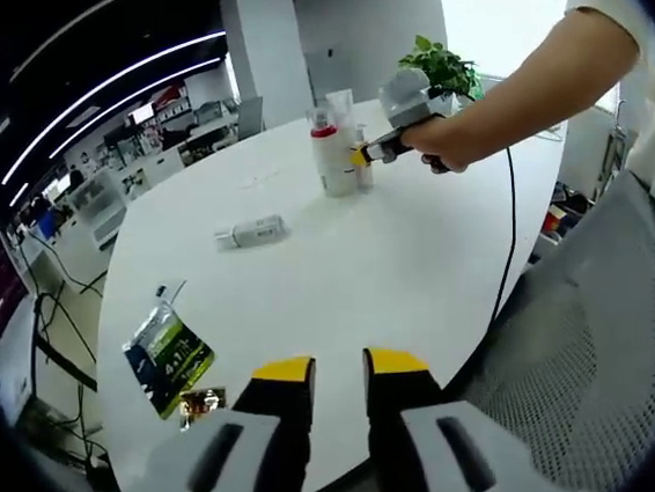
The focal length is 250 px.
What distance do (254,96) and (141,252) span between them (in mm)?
2727

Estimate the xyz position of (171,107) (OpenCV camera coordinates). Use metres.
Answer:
(-3.375, -2.898, 3.788)

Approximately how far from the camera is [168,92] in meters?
3.572

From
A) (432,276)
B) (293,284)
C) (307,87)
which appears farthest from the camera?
(307,87)

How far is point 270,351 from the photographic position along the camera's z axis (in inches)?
9.39

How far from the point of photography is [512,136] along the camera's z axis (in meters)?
0.183

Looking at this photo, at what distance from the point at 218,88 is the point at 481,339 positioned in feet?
19.503

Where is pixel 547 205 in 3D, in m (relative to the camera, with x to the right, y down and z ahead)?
(0.407, -0.072, 0.309)

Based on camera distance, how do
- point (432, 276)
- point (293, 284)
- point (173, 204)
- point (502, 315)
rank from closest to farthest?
point (502, 315) < point (432, 276) < point (293, 284) < point (173, 204)

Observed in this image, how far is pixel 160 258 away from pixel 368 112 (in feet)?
3.375

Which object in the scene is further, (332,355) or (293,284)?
(293,284)

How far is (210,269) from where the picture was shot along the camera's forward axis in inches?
14.20

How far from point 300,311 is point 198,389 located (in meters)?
0.154

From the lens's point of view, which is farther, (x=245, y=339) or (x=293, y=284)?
(x=293, y=284)

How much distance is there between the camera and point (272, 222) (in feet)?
1.226

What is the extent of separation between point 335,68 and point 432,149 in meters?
3.590

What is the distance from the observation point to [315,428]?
170 millimetres

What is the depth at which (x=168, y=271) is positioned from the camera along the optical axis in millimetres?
380

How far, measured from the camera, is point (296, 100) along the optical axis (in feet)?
8.924

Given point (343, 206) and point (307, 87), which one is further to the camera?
point (307, 87)

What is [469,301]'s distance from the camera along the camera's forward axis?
0.758ft

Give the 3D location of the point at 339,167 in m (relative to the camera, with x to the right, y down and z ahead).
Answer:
(0.021, -0.139, 0.415)

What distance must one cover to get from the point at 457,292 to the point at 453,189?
23.7 centimetres
